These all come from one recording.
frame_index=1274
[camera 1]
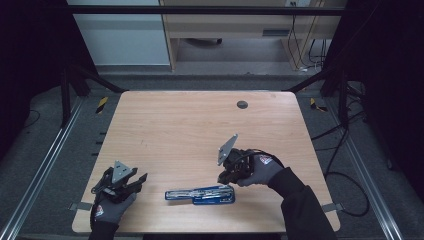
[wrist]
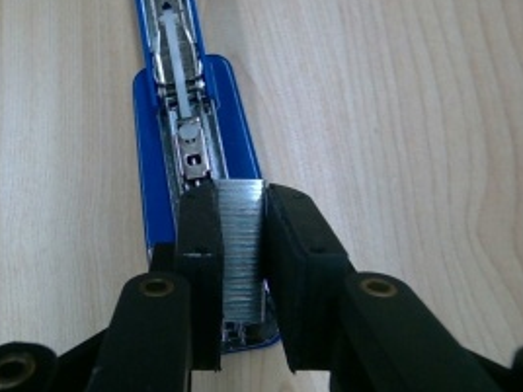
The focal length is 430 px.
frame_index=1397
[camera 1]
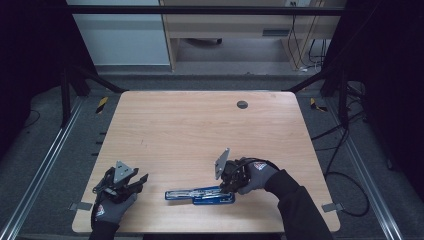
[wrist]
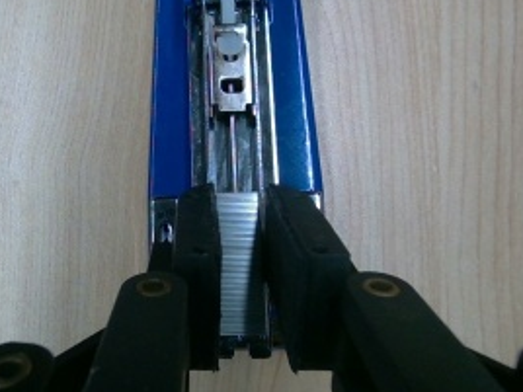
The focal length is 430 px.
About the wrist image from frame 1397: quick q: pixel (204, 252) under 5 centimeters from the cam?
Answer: No.
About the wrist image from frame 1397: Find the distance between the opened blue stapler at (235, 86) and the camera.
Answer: 12.1 centimeters.
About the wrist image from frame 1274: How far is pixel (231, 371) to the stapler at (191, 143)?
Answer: 9.9 centimeters.
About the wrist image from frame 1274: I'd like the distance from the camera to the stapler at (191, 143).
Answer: 16.8 centimeters.
